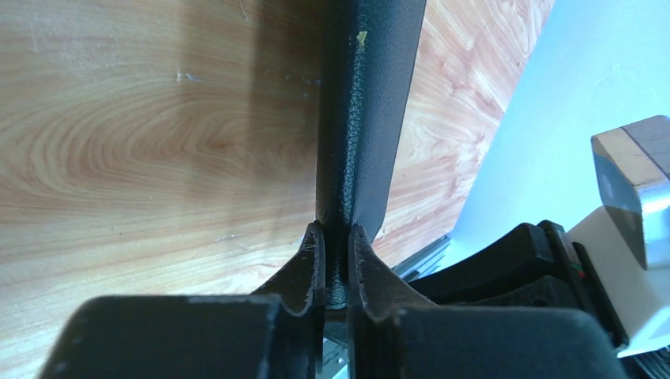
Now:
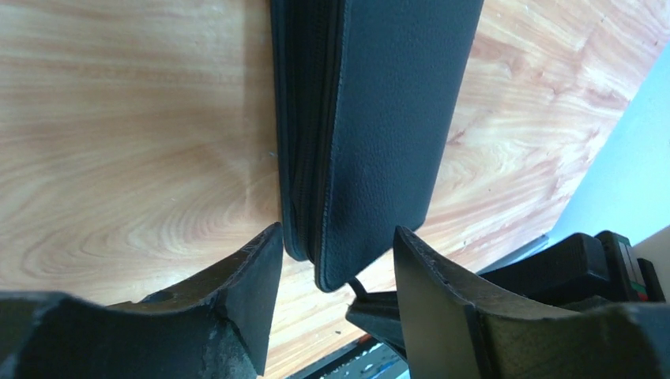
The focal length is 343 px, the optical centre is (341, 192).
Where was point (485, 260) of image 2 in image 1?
[401, 254]
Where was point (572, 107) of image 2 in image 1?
[465, 106]
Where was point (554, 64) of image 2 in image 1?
[452, 57]
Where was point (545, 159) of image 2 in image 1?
[447, 153]
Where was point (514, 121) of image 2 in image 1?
[423, 107]
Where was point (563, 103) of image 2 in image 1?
[459, 100]
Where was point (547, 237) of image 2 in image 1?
[448, 237]
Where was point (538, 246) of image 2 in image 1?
[442, 246]
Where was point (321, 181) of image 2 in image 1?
moved
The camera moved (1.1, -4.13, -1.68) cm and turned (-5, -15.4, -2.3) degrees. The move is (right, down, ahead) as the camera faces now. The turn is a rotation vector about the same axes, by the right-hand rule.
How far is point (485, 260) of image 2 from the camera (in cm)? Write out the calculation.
In image 1: (401, 254)
Lens distortion: small
Without the rotation = (401, 254) rotated by (5, 15.4, 2.3) degrees = (500, 232)
Disparity in y = 232 - 260 = -28 px
Pixels from centre = 232 - 192 = 40 px
Depth = (focal length * move down - pixels from centre * move ahead) / disparity = (343 * (-4.13) - 40 * (-1.68)) / (-28) = (-1416.59 - (-67.2)) / (-28) = -1349.39 / (-28) = 48.2 cm
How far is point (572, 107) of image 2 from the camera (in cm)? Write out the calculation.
In image 1: (465, 106)
Lens distortion: small
Without the rotation = (465, 106) rotated by (5, 15.4, 2.3) degrees = (594, 65)
Disparity in y = 65 - 107 = -42 px
Pixels from centre = 65 - 192 = -127 px
Depth = (focal length * move down - pixels from centre * move ahead) / disparity = (343 * (-4.13) - (-127) * (-1.68)) / (-42) = (-1416.59 - 213.36) / (-42) = -1629.95 / (-42) = 38.8 cm
